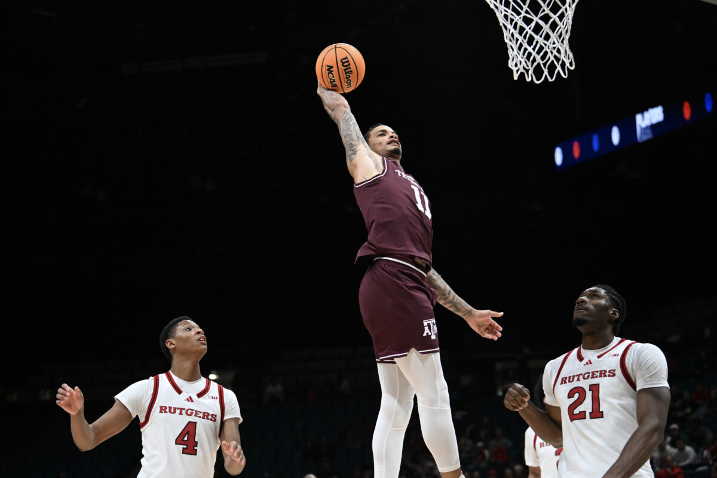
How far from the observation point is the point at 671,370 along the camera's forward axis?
16.6 meters

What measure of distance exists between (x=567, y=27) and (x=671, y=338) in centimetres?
1424

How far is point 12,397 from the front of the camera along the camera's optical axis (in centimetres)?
2186

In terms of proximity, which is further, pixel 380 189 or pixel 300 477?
pixel 300 477

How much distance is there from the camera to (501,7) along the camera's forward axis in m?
5.93

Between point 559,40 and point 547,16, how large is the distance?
24.2 feet

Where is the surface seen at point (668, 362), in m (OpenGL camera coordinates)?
(6.27, -2.49, -16.59)

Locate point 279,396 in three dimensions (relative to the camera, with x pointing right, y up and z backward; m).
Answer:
(-2.07, -4.12, -21.50)

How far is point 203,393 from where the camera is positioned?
4906 millimetres

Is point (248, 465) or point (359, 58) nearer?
point (359, 58)

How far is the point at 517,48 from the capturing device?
601 cm

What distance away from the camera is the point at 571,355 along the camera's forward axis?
14.3ft

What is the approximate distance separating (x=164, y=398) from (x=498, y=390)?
18948 millimetres

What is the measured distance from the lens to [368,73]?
16172 millimetres

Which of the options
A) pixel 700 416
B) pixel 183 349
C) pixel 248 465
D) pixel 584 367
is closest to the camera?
pixel 584 367

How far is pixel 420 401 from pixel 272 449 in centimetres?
1372

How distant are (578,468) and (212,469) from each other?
7.01ft

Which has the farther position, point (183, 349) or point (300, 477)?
point (300, 477)

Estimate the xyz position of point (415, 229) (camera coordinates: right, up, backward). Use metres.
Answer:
(0.33, 0.05, -4.69)

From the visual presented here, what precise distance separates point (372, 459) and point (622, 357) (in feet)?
44.4

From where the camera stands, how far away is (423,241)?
4.74 m

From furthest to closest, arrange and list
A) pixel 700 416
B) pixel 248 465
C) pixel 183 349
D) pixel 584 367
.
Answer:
pixel 248 465 > pixel 700 416 > pixel 183 349 > pixel 584 367

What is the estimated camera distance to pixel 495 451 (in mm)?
14969
